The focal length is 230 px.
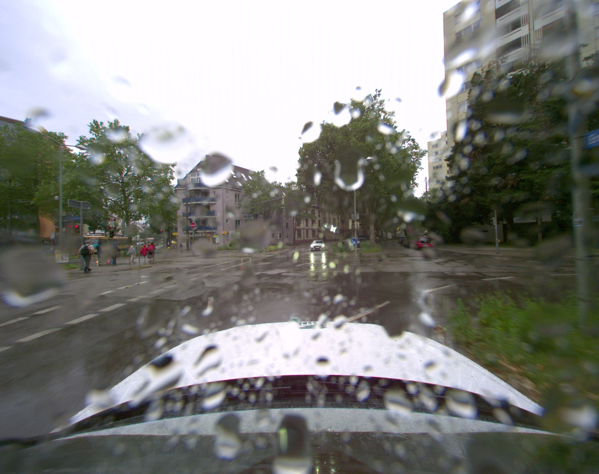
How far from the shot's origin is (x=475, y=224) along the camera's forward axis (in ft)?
97.2

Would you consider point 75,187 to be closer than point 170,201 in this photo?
Yes

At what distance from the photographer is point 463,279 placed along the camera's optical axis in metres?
7.36

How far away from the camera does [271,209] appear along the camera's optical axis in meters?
48.4

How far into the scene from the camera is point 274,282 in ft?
25.6

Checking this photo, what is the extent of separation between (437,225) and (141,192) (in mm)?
38535

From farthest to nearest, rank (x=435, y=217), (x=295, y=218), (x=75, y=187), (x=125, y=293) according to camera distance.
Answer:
(x=295, y=218)
(x=435, y=217)
(x=75, y=187)
(x=125, y=293)

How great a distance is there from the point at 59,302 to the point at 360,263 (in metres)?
17.2

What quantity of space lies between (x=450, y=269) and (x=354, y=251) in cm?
1023

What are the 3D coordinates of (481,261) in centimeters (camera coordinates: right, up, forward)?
(996, -132, 1251)

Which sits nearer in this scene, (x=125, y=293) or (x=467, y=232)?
(x=125, y=293)

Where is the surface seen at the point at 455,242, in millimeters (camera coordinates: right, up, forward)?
(22865, -720, 33590)

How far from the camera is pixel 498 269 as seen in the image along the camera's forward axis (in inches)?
368

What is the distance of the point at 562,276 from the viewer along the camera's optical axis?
756 inches

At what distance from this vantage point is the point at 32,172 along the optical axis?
101ft

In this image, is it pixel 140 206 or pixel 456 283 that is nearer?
pixel 456 283

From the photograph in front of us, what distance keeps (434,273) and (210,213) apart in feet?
142

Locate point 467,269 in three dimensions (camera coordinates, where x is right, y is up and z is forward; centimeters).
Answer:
(680, -130, 929)

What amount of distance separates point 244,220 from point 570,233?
51064 millimetres

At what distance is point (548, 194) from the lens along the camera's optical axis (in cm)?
1891

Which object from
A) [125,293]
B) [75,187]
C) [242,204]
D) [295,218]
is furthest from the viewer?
[295,218]

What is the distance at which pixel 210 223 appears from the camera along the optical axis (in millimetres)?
45836

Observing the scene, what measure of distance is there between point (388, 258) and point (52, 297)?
1616 centimetres
